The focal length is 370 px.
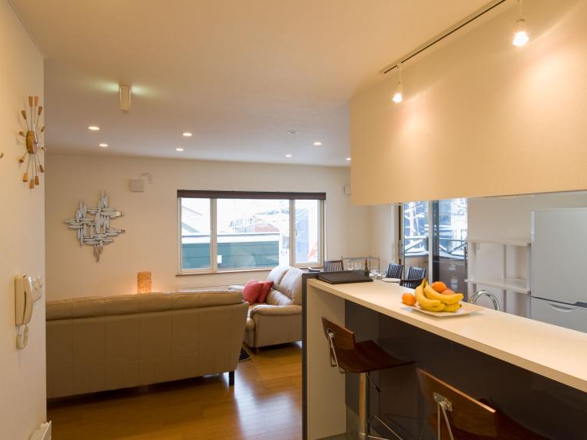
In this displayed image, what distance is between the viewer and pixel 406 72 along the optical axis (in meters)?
2.45

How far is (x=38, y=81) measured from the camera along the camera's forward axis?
2143 mm

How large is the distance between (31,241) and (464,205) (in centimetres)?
528

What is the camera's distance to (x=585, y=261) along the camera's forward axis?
10.8 feet

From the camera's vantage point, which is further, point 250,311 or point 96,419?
point 250,311

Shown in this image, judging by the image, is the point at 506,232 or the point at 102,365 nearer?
the point at 102,365

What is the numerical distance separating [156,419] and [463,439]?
8.16ft

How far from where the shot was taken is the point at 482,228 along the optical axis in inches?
193

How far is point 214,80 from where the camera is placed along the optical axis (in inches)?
104

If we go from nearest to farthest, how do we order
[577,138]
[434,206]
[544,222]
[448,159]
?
[577,138]
[448,159]
[544,222]
[434,206]

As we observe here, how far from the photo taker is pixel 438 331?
5.19 feet

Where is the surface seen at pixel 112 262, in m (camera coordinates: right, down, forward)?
(-2.86, 0.66, 5.76)

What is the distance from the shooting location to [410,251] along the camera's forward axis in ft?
22.2

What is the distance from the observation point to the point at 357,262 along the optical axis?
20.9 ft

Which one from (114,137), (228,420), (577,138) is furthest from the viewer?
(114,137)

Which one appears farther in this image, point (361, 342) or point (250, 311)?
point (250, 311)

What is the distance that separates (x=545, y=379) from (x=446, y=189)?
3.46ft

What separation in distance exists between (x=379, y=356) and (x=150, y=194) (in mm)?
4916

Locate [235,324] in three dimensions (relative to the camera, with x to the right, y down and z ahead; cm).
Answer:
(-55, 99, 348)

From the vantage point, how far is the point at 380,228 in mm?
7329

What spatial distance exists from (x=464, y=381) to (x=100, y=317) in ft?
8.87

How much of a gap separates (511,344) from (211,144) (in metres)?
4.29

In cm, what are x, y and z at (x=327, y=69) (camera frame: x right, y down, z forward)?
(22, -100, 247)
